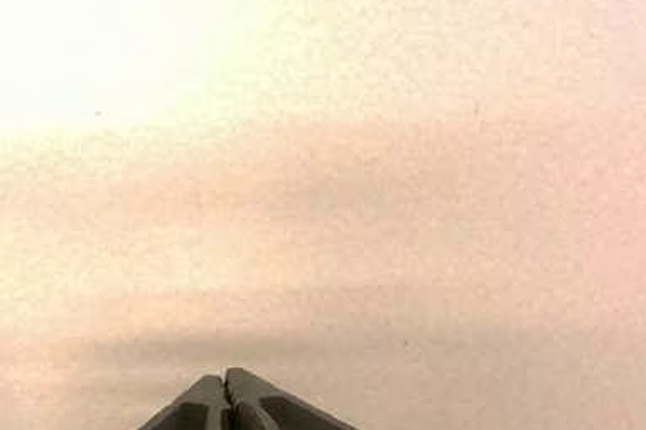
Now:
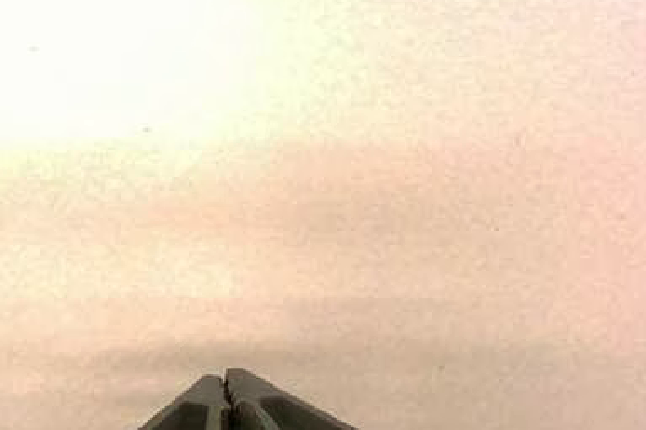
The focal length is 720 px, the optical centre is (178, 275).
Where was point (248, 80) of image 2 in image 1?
[200, 58]
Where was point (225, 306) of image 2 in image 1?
[184, 289]
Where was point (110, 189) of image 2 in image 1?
[63, 175]
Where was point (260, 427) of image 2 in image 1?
on the gripper
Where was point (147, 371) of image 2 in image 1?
[108, 358]
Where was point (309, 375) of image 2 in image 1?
[273, 356]
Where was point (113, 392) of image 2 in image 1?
[75, 380]
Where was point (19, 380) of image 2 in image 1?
out of view
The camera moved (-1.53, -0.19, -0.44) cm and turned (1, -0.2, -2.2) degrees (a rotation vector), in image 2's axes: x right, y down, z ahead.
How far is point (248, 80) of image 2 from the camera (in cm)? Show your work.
Same point in image 1: (200, 58)
Lens distortion: small
Corrected for the turn = (200, 58) rotated by (-1, 0.2, 2.2) degrees = (210, 73)
Shift in x = 210 − 248 = -38 px
Pixels from centre = 210 − 178 = 32 px
Depth = (focal length × move right − pixels from centre × move ahead) ÷ shift = (720 × (-1.53) − 32 × (-0.44)) ÷ (-38) = (-1101.6 − (-14.08)) ÷ (-38) = -1087.52 ÷ (-38) = 28.6 cm
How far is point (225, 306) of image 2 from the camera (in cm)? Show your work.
Same point in image 1: (184, 289)
Lens distortion: small
Corrected for the turn = (184, 289) rotated by (-1, 0.2, 2.2) degrees = (186, 302)
Shift in x = 186 − 225 = -39 px
Pixels from centre = 186 − 178 = 8 px
Depth = (focal length × move right − pixels from centre × move ahead) ÷ shift = (720 × (-1.53) − 8 × (-0.44)) ÷ (-39) = (-1101.6 − (-3.52)) ÷ (-39) = -1098.08 ÷ (-39) = 28.2 cm
